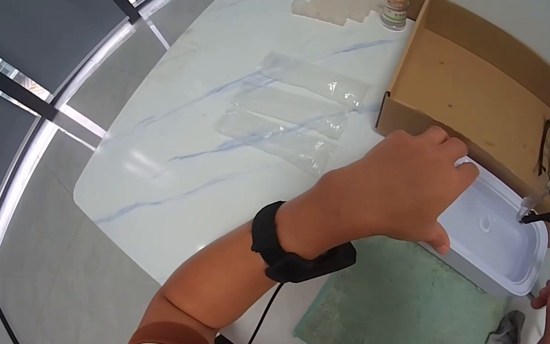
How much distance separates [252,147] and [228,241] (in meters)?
0.162

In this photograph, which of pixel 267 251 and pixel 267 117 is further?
pixel 267 117

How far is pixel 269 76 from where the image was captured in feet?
1.448

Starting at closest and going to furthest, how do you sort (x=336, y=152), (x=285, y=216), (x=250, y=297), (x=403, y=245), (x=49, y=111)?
(x=285, y=216), (x=250, y=297), (x=403, y=245), (x=336, y=152), (x=49, y=111)

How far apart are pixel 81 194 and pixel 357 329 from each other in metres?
0.494

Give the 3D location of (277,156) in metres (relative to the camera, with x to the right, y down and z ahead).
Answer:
(0.004, -0.021, 0.390)

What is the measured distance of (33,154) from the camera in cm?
167.7

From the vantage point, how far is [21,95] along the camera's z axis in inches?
53.73

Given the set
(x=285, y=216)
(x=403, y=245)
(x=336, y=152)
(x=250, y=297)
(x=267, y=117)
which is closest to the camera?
(x=285, y=216)

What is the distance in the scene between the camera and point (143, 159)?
0.433 m

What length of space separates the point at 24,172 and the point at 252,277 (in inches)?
92.60

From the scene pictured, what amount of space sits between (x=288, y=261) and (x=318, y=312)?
0.442ft

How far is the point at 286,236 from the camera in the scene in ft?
0.715

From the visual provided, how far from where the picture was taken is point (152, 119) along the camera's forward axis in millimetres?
461

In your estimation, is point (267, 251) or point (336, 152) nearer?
point (267, 251)

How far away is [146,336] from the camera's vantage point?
20.6cm

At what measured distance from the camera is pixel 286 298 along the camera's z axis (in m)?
0.325

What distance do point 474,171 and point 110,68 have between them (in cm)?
203.6

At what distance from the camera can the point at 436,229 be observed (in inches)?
9.18

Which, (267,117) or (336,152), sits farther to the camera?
(267,117)

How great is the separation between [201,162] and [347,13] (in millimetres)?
361

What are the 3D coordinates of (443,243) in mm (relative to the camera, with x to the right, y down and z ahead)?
(164, 61, 240)

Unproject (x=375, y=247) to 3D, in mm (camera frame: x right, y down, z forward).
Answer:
(122, 86, 326)
